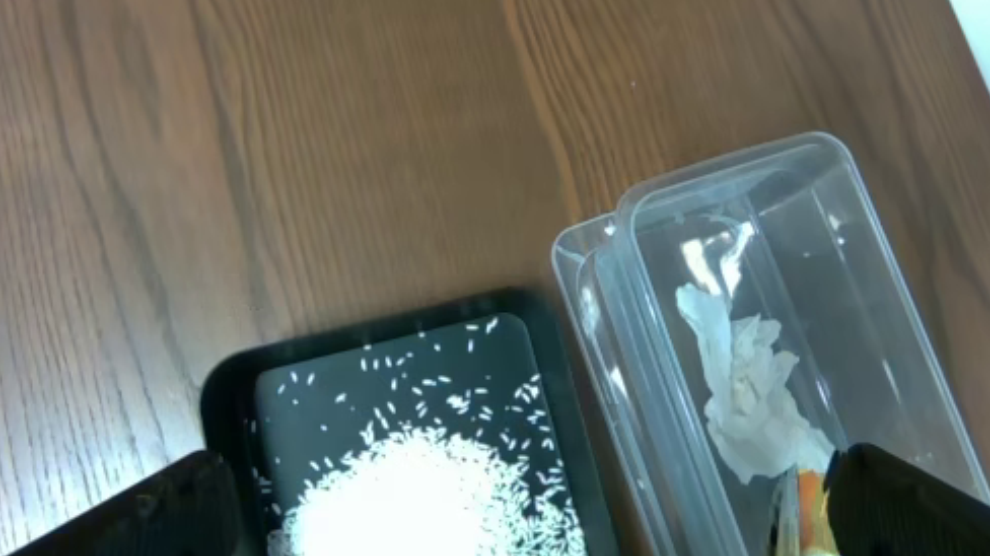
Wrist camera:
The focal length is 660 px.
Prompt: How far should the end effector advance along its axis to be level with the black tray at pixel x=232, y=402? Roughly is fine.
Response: about 21 centimetres

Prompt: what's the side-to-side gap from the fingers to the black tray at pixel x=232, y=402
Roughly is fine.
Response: 16 centimetres to the left

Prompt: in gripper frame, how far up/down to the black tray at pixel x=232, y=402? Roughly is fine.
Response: 16 centimetres down

